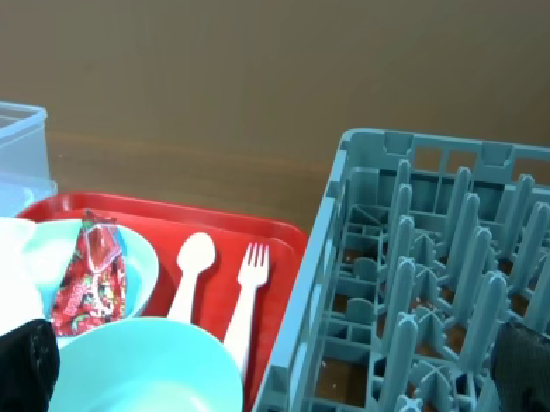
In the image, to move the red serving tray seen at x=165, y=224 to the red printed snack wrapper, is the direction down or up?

Down

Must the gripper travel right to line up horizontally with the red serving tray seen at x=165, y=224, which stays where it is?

No

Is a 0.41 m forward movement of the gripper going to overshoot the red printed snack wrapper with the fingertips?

Yes

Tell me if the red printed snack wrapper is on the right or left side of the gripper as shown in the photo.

Left

